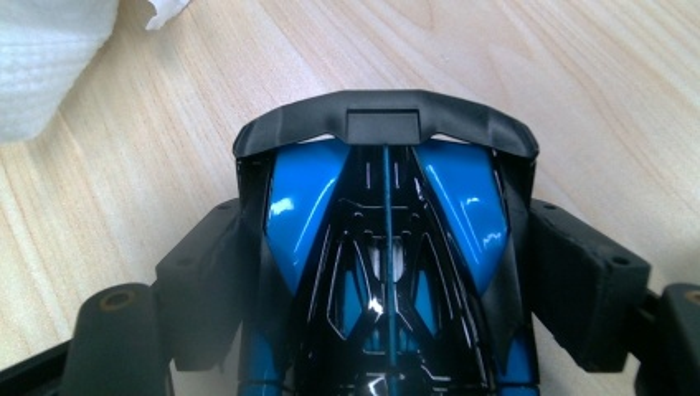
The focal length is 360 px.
[request] From the camera, how far is the blue toy car at pixel (383, 240) in mm?
[reply] 71mm
[request] Please tell me the depth of the spot at pixel (293, 83) as seen from the camera. Answer in mm.
[reply] 126mm
[request] need distance the spot at pixel (616, 76) to the spot at pixel (433, 276)
Answer in mm.
[reply] 113mm
[request] The spot at pixel (616, 76) and the spot at pixel (332, 294): which one is nearer to the camera?
[reply] the spot at pixel (332, 294)
[request] What's the distance to the spot at pixel (144, 205) from the camera position in mm?
[reply] 111mm
[request] If I'm looking through this camera, how far away is the spot at pixel (639, 111) in mm?
[reply] 121mm
